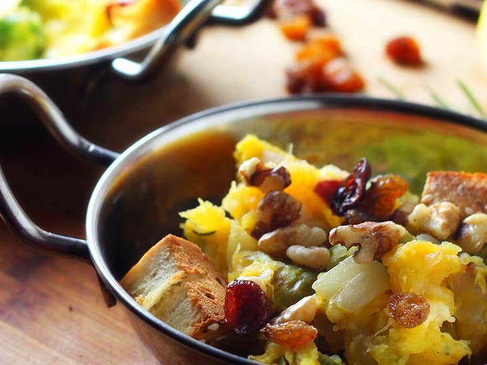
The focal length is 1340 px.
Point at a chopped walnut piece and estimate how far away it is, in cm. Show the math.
Pixel: (368, 239)
Edges: (329, 239), (404, 235)
Apparent size = sqrt((404 - 329)^2 + (239 - 235)^2) = 75 px
True size ≈ 1.6 cm
Depth = focal length * true size / apparent size = 1340 * 1.6 / 75 = 28.6 cm
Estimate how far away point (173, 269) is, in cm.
29.3
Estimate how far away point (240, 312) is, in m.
0.282
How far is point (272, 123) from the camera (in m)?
0.347
